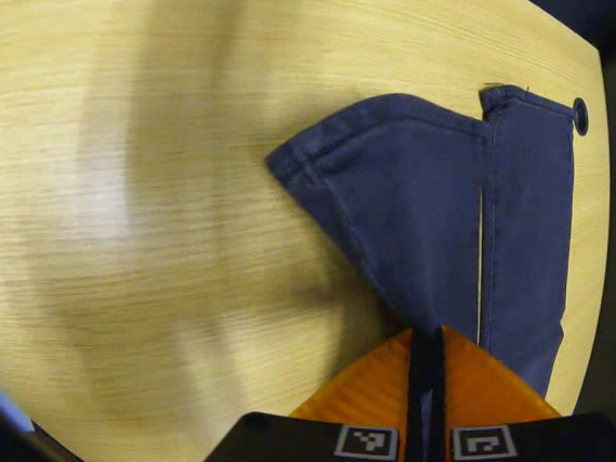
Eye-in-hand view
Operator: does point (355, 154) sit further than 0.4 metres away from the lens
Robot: No
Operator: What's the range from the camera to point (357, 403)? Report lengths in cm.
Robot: 8.9 centimetres
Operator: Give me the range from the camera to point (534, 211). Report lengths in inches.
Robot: 10.9 inches
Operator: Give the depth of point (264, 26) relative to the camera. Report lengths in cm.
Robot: 15.4 centimetres
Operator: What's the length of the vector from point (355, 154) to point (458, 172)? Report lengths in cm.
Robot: 8.8 centimetres
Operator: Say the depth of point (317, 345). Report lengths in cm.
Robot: 19.9 centimetres
